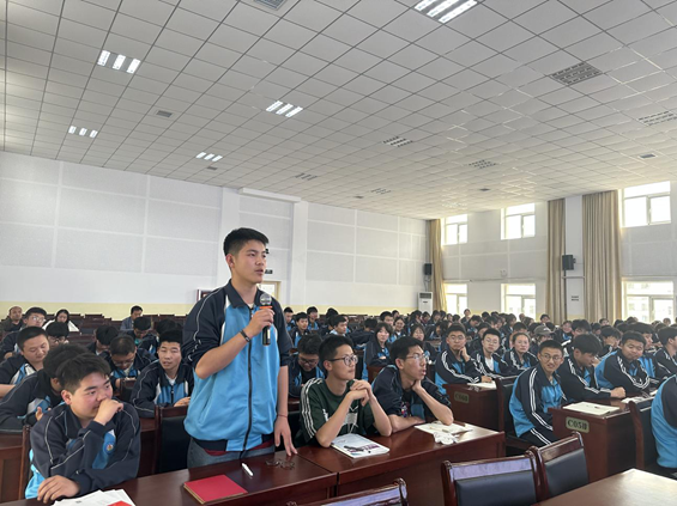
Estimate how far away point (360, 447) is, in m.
2.38
